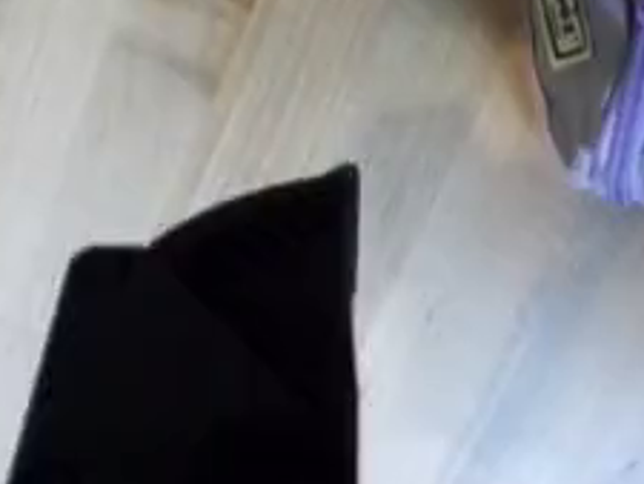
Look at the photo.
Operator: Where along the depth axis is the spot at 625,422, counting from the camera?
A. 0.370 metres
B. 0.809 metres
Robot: A
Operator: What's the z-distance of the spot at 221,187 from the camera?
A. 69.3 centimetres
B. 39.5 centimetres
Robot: B
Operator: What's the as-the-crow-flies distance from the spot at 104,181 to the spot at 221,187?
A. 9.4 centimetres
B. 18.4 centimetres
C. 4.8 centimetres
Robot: C
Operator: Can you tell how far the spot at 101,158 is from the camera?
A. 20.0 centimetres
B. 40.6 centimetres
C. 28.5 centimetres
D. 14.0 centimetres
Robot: B
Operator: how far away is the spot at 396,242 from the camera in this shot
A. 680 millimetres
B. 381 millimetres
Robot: B
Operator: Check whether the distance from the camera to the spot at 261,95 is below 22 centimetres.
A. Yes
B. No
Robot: B
